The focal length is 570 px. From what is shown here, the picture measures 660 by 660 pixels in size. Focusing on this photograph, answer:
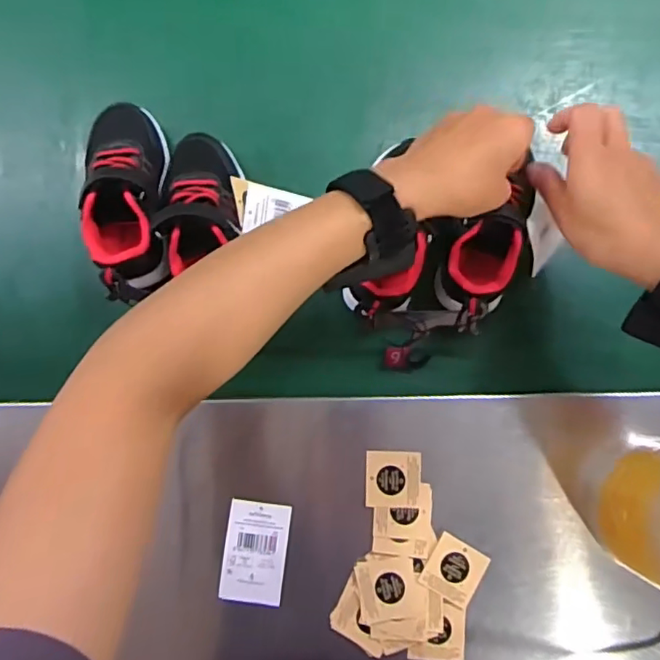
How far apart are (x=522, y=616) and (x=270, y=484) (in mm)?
328

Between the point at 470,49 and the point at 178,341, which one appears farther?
the point at 470,49

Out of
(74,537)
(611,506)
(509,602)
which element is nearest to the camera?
(74,537)

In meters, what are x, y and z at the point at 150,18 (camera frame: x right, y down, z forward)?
(-0.163, -0.284, 0.515)

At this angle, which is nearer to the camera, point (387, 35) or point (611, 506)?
point (611, 506)

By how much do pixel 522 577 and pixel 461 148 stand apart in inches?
20.69

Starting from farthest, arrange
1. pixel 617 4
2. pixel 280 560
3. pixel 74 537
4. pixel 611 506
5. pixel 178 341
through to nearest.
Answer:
pixel 617 4, pixel 280 560, pixel 611 506, pixel 178 341, pixel 74 537

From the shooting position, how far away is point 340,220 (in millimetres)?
320

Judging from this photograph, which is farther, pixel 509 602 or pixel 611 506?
pixel 509 602

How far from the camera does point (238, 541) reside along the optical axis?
0.46 meters

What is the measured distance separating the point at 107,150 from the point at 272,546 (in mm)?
350

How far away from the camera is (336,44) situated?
1.737ft

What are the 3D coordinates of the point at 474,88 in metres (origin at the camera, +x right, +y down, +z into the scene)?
(0.135, -0.226, 0.529)

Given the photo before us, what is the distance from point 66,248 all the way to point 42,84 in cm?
15.7

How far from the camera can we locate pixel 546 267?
493 mm

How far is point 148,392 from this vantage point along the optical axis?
266 millimetres

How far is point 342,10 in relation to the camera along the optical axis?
1.724ft

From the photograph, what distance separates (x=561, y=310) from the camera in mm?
495

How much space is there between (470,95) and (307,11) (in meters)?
0.17

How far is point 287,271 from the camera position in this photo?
30.8 cm

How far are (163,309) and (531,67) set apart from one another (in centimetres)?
42.7

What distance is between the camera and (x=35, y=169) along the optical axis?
51.2 cm

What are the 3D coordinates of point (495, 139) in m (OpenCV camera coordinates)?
(0.104, -0.120, 0.356)
